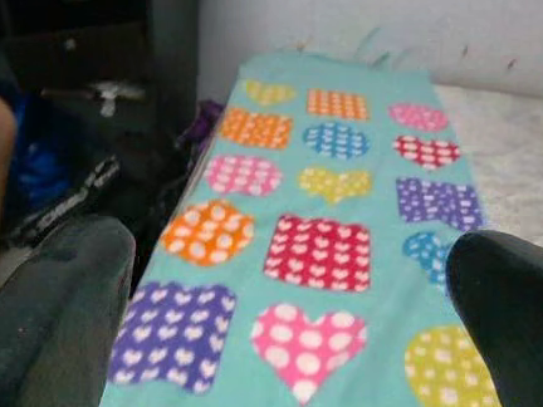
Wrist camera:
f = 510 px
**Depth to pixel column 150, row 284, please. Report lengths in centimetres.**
From the lens, pixel column 150, row 284 is about 58.3 centimeters away.

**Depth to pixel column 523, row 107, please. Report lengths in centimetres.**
From the lens, pixel column 523, row 107 is about 122.0 centimeters away.

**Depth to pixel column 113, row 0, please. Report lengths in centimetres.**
From the lens, pixel column 113, row 0 is about 92.1 centimeters away.

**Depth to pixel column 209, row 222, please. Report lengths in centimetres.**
From the lens, pixel column 209, row 222 is about 68.3 centimeters away.

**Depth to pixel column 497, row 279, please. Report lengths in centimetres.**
From the lens, pixel column 497, row 279 is about 8.6 centimeters away.

